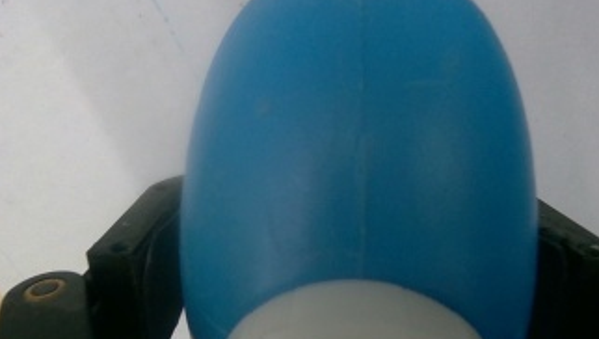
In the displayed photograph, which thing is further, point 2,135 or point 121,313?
point 2,135

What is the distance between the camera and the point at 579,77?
0.20m

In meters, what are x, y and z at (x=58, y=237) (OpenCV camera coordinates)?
(-0.155, 0.044, 0.255)

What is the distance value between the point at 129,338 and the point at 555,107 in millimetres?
214

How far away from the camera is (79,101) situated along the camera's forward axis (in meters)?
0.22

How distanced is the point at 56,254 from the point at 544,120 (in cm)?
29.9

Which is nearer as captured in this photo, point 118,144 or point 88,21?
point 88,21

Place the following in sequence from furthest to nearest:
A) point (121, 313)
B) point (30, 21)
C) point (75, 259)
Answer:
point (75, 259) > point (30, 21) > point (121, 313)

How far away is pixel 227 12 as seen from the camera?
19.8 centimetres

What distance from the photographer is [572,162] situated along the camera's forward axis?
211mm

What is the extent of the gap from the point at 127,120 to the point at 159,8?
0.06 metres

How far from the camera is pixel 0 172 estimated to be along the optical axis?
0.24 metres

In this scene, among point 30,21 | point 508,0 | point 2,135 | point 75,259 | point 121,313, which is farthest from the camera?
point 75,259

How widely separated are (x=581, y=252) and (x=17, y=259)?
12.22 inches

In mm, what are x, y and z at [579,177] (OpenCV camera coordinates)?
(147, 4, 214)

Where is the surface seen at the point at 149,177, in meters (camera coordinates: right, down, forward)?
(-0.088, 0.005, 0.234)

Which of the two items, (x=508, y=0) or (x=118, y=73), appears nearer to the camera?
(x=508, y=0)

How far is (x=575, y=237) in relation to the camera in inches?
3.00

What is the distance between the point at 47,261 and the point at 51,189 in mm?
55

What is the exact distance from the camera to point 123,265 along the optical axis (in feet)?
0.22

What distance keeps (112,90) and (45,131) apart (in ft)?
0.17

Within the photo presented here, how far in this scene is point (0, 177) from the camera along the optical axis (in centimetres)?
24.3

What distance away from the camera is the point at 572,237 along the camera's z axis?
0.08 meters
